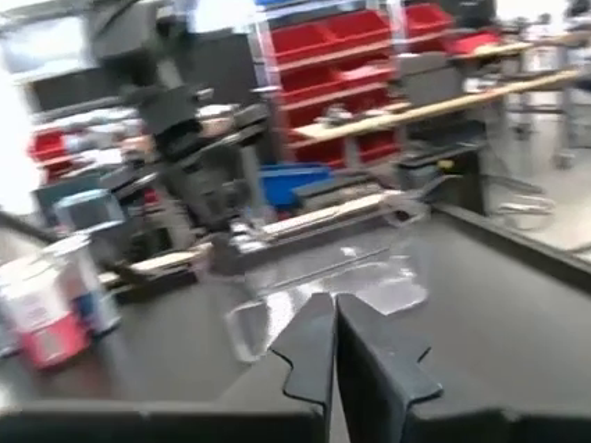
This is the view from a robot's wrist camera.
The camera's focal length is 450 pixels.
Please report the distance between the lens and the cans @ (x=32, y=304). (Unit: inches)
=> approx. 21 in
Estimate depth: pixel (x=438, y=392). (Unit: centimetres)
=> approx. 6 cm
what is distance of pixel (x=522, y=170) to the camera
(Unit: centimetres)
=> approx. 293 cm
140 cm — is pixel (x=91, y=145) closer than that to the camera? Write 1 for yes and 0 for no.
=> 0
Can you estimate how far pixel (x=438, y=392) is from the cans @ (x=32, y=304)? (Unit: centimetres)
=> approx. 59 cm
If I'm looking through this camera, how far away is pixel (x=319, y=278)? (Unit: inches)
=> approx. 25 in
